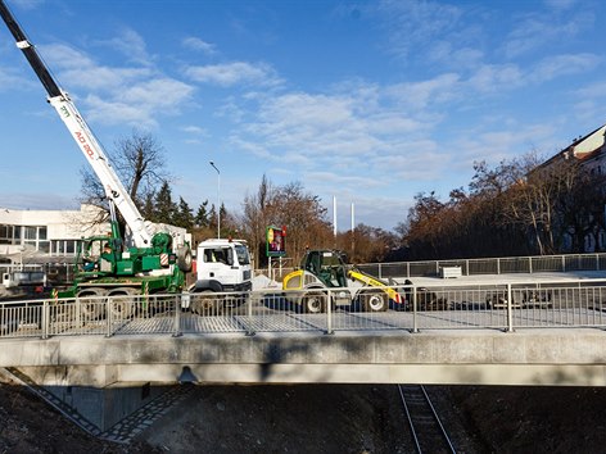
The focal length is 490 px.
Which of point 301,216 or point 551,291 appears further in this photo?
point 301,216

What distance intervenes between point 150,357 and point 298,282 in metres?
6.94

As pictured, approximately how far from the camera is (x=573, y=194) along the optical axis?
1385 inches

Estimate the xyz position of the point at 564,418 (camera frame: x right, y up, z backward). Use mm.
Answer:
(6270, -4606, -11636)

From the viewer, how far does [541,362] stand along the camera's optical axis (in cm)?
850

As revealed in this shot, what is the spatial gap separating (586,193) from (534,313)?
29187 mm

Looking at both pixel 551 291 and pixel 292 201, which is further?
pixel 292 201

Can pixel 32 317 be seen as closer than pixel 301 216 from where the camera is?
Yes

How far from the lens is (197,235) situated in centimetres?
5279

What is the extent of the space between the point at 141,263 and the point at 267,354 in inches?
339

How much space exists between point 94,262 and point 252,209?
32.4 meters

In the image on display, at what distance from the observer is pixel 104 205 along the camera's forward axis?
39.2 meters

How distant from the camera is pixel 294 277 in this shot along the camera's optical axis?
16.2m

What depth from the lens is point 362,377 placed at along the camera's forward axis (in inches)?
362

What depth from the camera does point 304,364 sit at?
9333mm

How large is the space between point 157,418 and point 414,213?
64678mm

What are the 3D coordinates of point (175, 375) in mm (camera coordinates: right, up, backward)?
(-2525, -2940, -9896)

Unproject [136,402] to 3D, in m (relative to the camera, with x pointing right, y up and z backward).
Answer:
(-3.55, -3.75, -10.72)

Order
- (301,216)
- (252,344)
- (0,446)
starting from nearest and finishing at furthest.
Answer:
(0,446), (252,344), (301,216)

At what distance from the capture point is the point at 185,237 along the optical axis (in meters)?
35.3

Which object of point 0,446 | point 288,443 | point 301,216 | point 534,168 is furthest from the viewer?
point 301,216

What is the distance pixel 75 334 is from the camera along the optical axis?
10.6m

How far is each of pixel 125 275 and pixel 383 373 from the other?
9.98m
